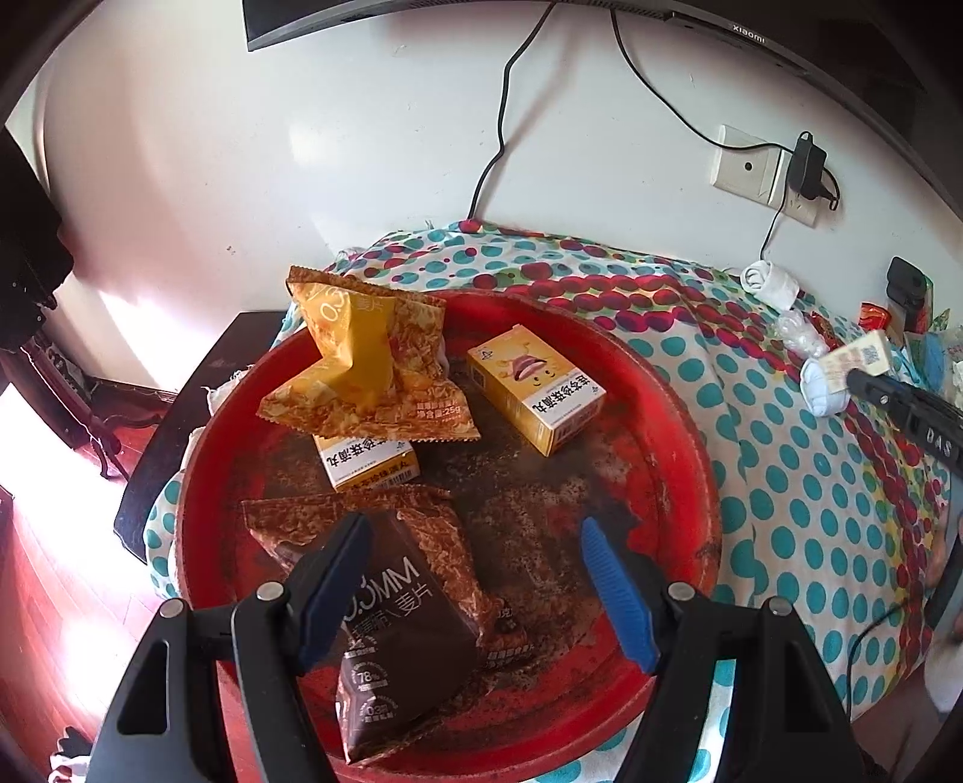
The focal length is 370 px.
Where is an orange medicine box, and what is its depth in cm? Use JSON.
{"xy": [526, 379], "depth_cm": 23.5}
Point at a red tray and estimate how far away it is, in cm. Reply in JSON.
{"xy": [640, 463], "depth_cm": 22.8}
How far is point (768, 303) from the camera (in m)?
0.338
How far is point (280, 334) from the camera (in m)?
0.429
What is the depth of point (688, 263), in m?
0.396
